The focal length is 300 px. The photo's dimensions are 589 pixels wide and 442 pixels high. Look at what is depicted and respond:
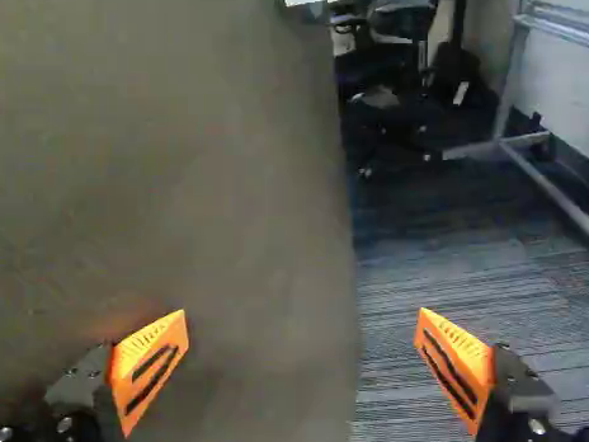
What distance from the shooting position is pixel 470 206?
1446mm

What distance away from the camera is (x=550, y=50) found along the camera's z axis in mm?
1566

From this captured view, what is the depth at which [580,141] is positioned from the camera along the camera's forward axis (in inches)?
56.53

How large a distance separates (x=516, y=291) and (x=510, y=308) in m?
0.080

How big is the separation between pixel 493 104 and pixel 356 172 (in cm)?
109.7

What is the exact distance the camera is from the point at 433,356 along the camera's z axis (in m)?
0.156

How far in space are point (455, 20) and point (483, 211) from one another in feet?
5.906

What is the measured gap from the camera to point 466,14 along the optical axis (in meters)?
2.345

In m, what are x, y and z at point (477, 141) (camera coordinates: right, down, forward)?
(1.098, -0.472, 1.854)

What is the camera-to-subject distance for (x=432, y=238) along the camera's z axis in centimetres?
133.9

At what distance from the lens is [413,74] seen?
1519mm

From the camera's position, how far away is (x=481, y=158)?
67.60 inches

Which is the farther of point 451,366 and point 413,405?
point 413,405

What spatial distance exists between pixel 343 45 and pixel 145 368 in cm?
274.8

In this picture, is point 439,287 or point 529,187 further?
point 529,187

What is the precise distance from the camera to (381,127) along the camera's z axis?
1899 mm

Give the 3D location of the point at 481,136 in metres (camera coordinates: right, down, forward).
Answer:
(1.141, -0.511, 1.889)

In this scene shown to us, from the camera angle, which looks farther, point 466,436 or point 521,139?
point 521,139

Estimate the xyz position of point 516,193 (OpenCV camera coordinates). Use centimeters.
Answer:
(105.4, -12.8, 144.8)

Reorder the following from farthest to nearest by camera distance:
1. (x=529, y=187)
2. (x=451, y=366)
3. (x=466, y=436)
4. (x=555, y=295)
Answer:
1. (x=529, y=187)
2. (x=555, y=295)
3. (x=466, y=436)
4. (x=451, y=366)

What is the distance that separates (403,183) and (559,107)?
830 mm

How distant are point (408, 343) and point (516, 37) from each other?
135.1 centimetres

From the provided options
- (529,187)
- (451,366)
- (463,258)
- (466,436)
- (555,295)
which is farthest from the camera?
(529,187)
